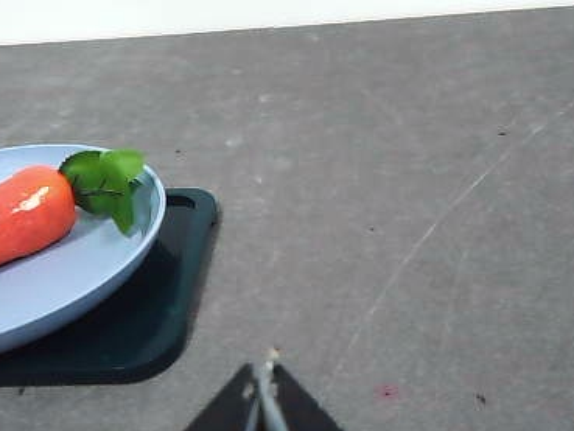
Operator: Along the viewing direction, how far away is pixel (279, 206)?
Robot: Approximately 41.8 cm.
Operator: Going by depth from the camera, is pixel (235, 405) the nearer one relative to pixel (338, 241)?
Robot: yes
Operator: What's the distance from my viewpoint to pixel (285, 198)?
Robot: Maybe 42.4 cm.
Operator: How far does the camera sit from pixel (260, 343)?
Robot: The camera is 31.4 cm from pixel (260, 343).
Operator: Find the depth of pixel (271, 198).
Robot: Pixel (271, 198) sits about 42.6 cm away.
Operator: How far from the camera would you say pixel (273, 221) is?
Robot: 40.2 cm, roughly.
